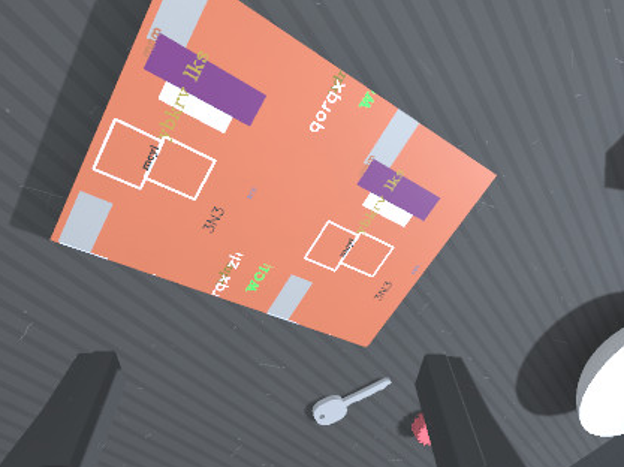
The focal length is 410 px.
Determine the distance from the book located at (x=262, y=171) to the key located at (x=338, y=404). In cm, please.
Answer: 17.1
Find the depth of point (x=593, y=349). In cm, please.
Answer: 32.4
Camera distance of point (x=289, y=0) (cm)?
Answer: 15.8
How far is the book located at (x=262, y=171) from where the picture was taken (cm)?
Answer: 17.5
